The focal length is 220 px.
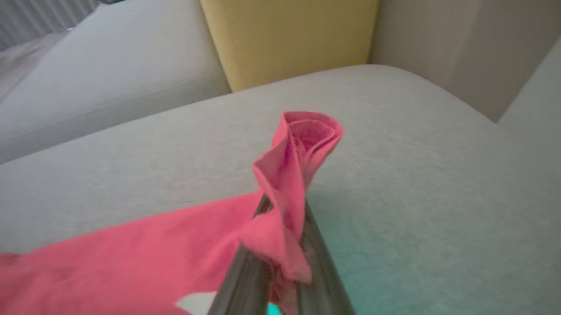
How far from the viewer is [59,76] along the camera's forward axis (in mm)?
489

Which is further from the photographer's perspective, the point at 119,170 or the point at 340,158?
the point at 119,170

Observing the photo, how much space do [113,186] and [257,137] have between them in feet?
0.503

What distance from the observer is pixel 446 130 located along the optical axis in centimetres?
22.5

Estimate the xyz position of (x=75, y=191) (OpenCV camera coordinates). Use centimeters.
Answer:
(-21.2, 1.7, 21.6)

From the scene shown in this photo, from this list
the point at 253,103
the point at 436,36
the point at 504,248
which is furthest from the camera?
the point at 436,36

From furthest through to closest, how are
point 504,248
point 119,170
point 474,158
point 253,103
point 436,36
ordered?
point 436,36 → point 253,103 → point 119,170 → point 474,158 → point 504,248

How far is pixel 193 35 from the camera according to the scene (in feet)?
1.925

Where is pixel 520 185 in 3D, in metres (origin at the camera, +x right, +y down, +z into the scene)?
(0.207, 0.009, 0.177)

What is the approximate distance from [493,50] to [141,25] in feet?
2.889

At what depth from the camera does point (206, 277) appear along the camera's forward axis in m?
0.128

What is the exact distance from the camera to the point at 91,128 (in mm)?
427

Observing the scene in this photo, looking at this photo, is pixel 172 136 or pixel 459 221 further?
pixel 172 136

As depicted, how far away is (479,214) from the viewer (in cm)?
16.3

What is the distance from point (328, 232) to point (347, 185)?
4.8cm

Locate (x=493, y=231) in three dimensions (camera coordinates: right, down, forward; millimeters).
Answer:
(157, 42, 153)

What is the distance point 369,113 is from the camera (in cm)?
25.1

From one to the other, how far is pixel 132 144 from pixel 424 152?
1.069ft

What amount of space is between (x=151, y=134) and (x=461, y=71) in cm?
46.3

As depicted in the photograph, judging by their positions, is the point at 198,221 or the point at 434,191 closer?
the point at 198,221

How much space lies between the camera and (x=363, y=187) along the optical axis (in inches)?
7.29

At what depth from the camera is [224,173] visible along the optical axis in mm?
208

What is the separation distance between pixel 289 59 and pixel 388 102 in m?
0.217
